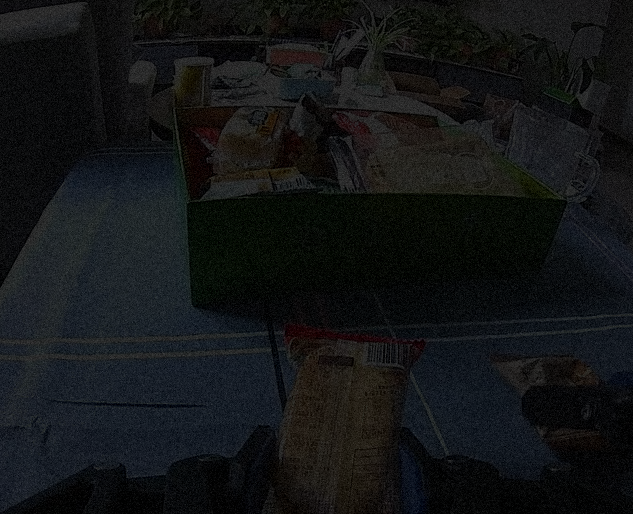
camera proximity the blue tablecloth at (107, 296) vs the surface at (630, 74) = the blue tablecloth at (107, 296)
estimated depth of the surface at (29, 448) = 17.0 cm
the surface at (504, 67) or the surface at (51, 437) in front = the surface at (51, 437)
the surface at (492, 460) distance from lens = 19.4 cm
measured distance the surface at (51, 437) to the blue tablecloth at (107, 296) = 10.6 cm
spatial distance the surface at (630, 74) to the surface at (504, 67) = 180.2 cm
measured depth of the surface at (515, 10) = 259.1 cm
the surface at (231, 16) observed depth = 225.5 cm
